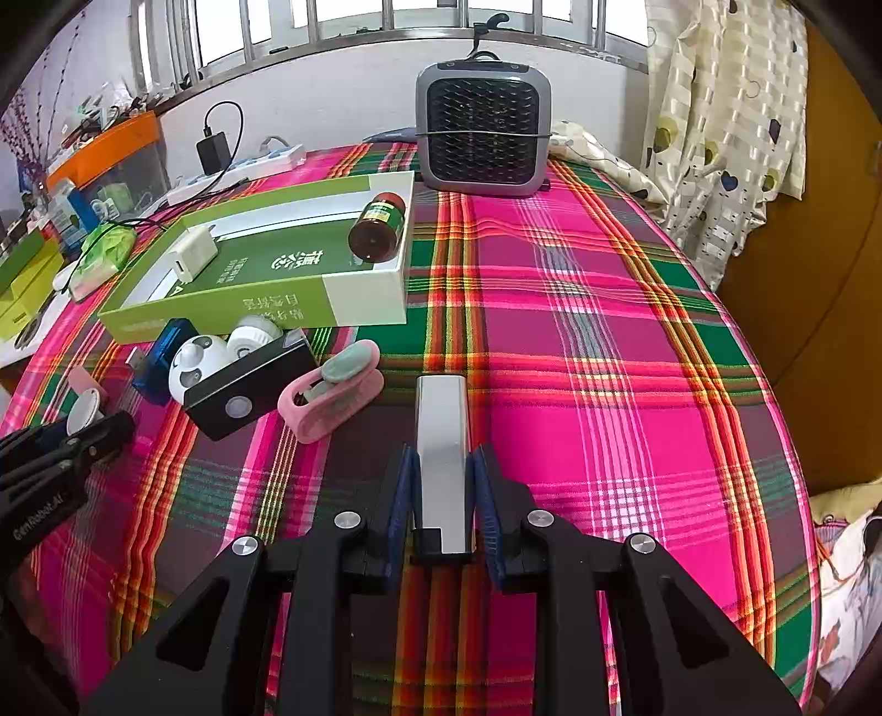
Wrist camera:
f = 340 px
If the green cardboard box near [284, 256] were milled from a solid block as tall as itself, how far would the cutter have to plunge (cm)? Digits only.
3.2
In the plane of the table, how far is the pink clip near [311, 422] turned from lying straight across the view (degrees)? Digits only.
40
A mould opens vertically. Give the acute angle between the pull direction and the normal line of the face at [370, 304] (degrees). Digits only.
90
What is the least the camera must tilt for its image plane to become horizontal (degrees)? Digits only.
41
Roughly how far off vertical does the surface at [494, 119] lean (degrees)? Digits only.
5
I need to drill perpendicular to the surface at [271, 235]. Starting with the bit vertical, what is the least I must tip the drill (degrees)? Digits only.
3
